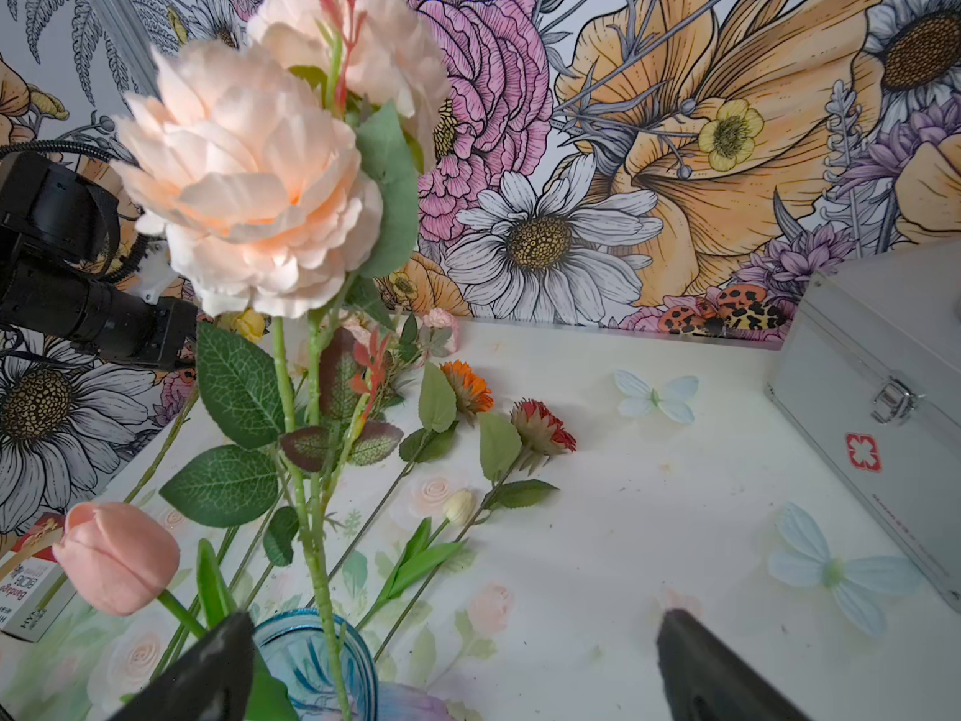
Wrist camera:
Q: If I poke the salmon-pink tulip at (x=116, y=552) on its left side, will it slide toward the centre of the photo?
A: yes
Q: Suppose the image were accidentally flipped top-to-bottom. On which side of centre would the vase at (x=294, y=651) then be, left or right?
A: left
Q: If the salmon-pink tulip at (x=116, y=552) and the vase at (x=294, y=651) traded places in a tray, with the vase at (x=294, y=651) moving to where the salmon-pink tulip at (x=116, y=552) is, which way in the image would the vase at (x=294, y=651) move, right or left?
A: left
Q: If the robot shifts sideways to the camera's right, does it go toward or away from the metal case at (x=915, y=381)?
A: toward
